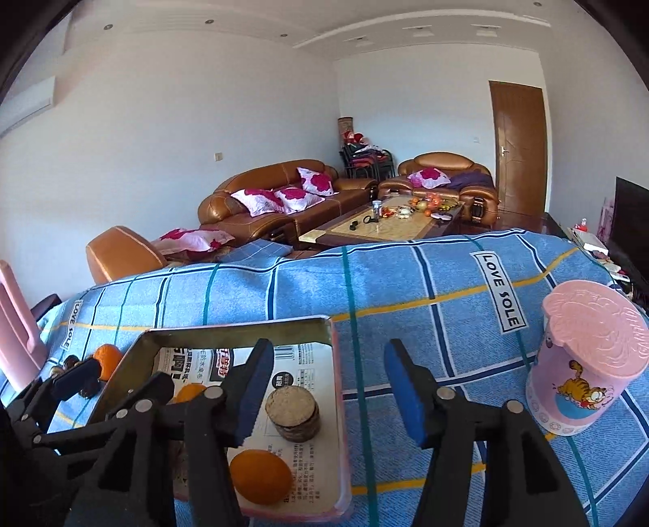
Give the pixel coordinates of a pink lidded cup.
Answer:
[584, 360]

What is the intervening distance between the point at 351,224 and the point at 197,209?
5.505 feet

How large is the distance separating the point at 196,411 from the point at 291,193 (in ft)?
8.41

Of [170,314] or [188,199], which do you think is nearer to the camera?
[170,314]

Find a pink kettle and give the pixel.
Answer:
(14, 324)

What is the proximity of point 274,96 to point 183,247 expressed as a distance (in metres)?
2.68

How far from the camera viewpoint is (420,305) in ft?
0.73

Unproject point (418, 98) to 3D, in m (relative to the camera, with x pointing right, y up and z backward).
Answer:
(1.447, 2.877, -2.998)

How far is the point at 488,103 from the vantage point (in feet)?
8.05

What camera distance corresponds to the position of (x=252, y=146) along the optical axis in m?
2.60

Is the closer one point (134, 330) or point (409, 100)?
point (134, 330)

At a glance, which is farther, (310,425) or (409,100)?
(409,100)

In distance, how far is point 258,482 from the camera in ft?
0.33

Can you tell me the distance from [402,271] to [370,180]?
3.33 m

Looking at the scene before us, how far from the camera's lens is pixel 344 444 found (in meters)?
0.10

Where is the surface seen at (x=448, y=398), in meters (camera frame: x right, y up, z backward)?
(0.041, -0.041, -0.070)

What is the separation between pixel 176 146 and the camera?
6.148ft

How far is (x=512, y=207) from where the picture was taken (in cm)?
303.2

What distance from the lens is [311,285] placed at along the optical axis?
0.25 metres
